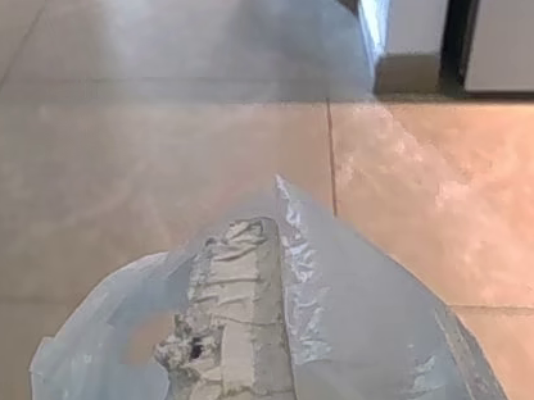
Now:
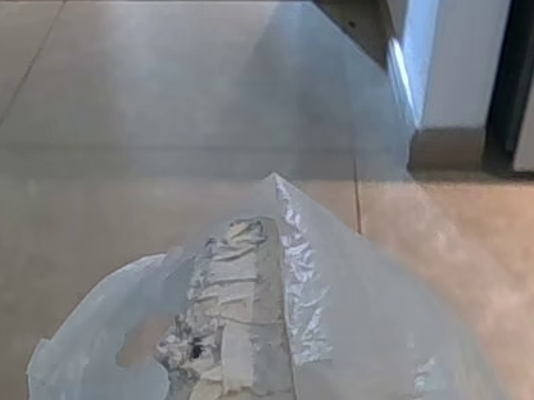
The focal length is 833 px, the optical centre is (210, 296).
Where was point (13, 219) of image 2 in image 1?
[29, 136]
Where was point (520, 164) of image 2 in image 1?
[470, 86]
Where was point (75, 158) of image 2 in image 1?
[81, 88]
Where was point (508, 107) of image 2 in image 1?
[459, 40]
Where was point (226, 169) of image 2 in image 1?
[214, 95]
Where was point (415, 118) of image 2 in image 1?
[379, 48]
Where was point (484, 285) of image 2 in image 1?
[436, 179]
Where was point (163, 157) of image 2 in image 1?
[159, 86]
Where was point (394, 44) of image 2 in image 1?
out of view
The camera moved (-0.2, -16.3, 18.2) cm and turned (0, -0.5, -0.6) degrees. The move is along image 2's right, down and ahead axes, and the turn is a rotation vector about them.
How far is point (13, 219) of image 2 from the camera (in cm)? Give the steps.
In image 1: (29, 136)
Lens distortion: small
Corrected for the turn = (29, 136) rotated by (0, 0.5, 0.6) degrees = (38, 134)
Disparity in y = 134 − 219 = -85 px
Pixels from centre = 134 − 296 = -162 px
Depth = (focal length × move down − pixels from centre × move ahead) / disparity = (833 × (-16.3) − (-162) × 18.2) / (-85) = (-13577.9 − (-2948.4)) / (-85) = -10629.5 / (-85) = 125.1 cm
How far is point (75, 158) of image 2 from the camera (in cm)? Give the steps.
In image 1: (81, 88)
Lens distortion: small
Corrected for the turn = (81, 88) rotated by (0, 0.5, 0.6) degrees = (91, 87)
Disparity in y = 87 − 158 = -71 px
Pixels from centre = 87 − 296 = -209 px
Depth = (focal length × move down − pixels from centre × move ahead) / disparity = (833 × (-16.3) − (-209) × 18.2) / (-71) = (-13577.9 − (-3803.8)) / (-71) = -9774.1 / (-71) = 137.7 cm
